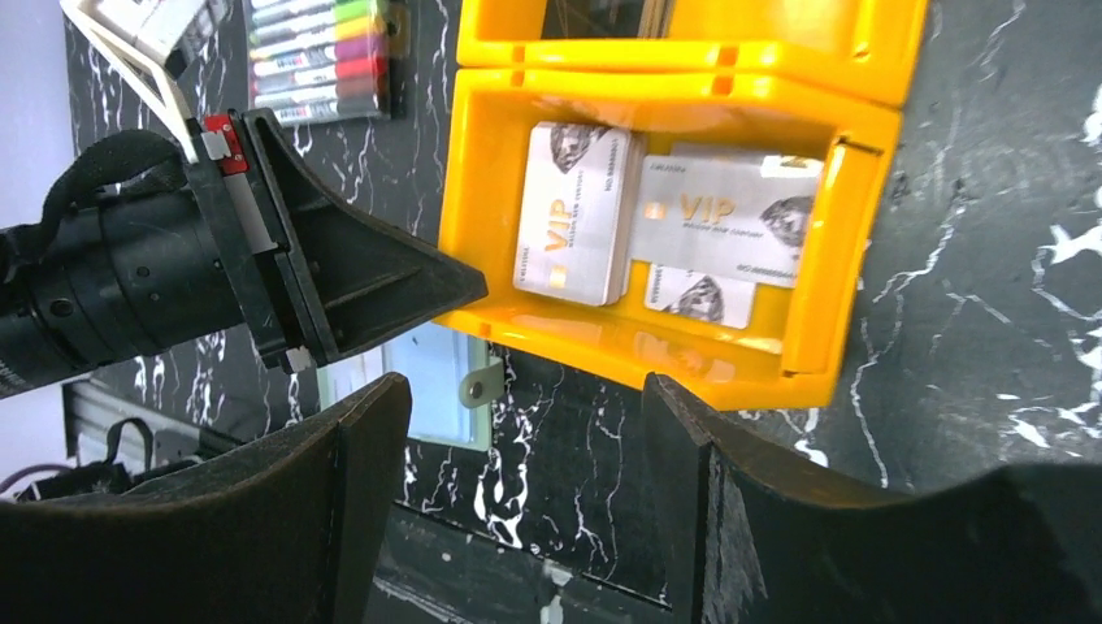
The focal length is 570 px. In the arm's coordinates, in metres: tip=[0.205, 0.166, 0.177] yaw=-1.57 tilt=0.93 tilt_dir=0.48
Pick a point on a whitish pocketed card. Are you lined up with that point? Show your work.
Whitish pocketed card: at (686, 293)
Going straight down, the gripper lands at: (670, 338)
Offset right in the picture ≈ -0.001 m
Offset up in the picture ≈ 0.019 m
Picture right, in the arm's axes = (cos(yaw), sin(yaw)) = (cos(-1.57), sin(-1.57)) = (0.001, -1.000)
Picture up, in the arm's axes = (-sin(yaw), cos(yaw)) = (1.000, 0.001)
Move = offset right * picture right + offset up * picture up = -0.001 * (0.001, -1.000) + 0.019 * (1.000, 0.001) = (0.019, 0.001) m
Target = tip + move = (0.205, 0.166) + (0.019, 0.001) = (0.224, 0.167) m
Length of the move = sqrt(0.019^2 + 0.001^2) = 0.019 m
Lined up (within 0.02 m)? 0.019 < 0.02, so yes
